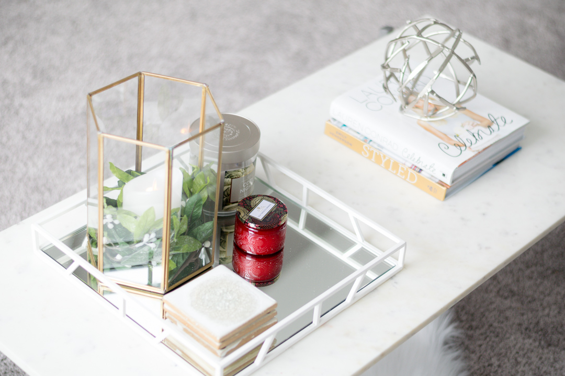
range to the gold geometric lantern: 112 centimeters
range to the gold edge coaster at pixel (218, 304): 113 centimeters
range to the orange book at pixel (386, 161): 145 centimeters
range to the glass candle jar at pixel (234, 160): 126 centimeters
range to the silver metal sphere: 156 centimeters
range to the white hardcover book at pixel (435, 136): 142 centimeters
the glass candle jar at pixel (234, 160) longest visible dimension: 14 centimeters
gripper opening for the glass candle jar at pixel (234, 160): 8 centimeters
